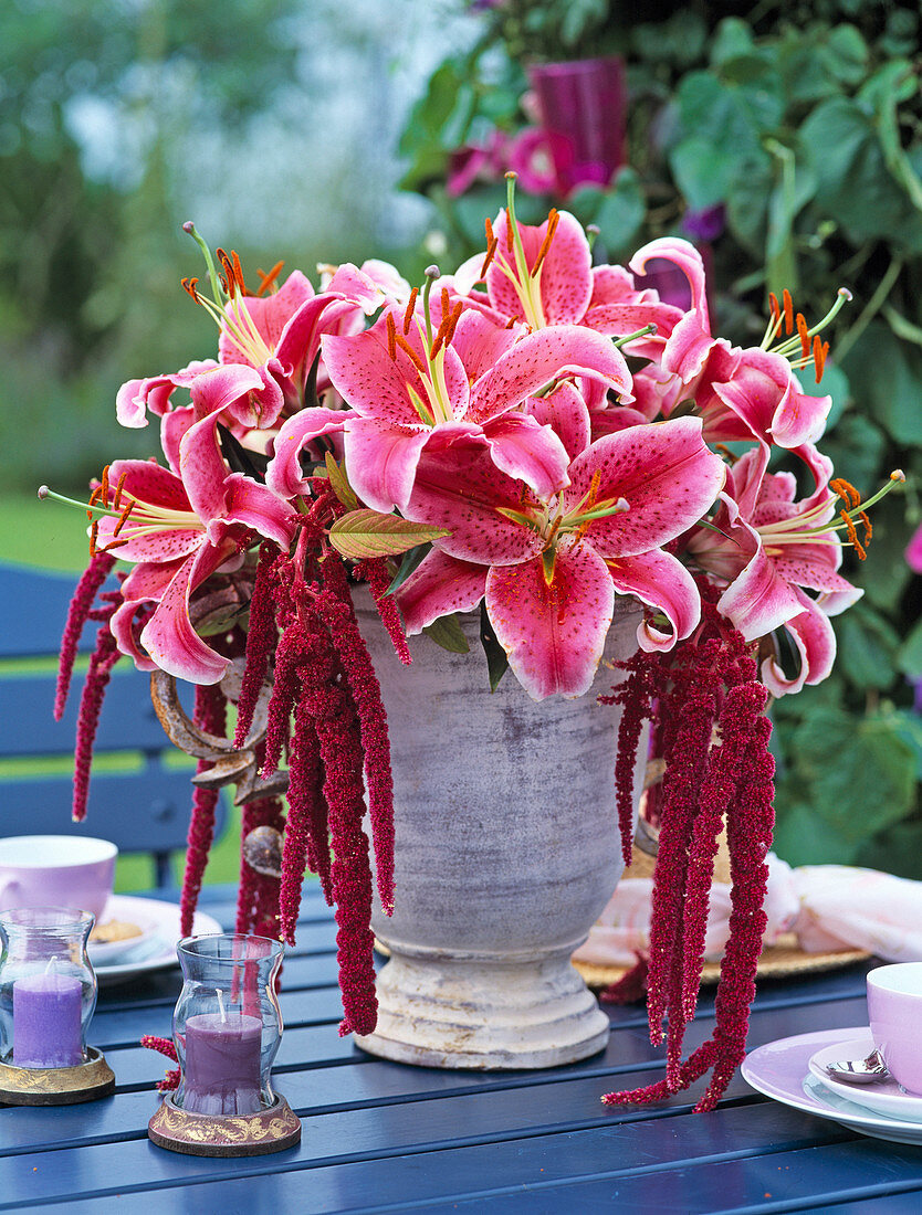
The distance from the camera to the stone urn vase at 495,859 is 1.30 m.
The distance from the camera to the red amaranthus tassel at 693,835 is 1.21 m.
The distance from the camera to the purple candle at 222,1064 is 1.21 m.
